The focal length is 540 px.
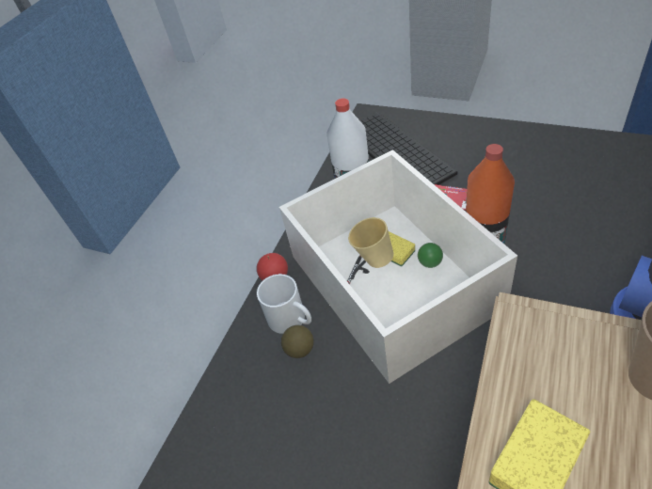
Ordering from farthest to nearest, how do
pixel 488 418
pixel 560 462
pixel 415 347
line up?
1. pixel 415 347
2. pixel 488 418
3. pixel 560 462

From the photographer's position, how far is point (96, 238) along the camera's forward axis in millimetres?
2478

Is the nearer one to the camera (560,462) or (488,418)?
(560,462)

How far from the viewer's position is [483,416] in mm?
671

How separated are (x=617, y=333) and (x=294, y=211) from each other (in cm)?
68.7

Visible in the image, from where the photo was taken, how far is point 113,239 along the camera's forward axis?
254.8cm

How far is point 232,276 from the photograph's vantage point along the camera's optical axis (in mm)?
2363

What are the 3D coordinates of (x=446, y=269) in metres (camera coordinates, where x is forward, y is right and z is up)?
(1.214, 0.270, -0.056)

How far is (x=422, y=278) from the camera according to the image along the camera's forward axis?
120.6 centimetres

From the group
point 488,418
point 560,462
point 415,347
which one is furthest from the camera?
point 415,347

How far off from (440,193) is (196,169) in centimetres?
200.3

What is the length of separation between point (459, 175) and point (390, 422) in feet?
2.267

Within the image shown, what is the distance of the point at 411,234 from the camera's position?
1296 millimetres

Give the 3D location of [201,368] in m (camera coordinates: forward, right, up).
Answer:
(2.080, -0.472, -0.470)

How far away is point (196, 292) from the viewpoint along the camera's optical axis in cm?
232.9

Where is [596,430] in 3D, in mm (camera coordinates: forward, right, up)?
(641, 319, -219)

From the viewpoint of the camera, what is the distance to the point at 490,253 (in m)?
1.062

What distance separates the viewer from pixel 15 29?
6.490ft

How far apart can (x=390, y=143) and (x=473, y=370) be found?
706mm

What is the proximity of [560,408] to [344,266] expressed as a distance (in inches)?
26.01

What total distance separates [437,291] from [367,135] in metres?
0.569
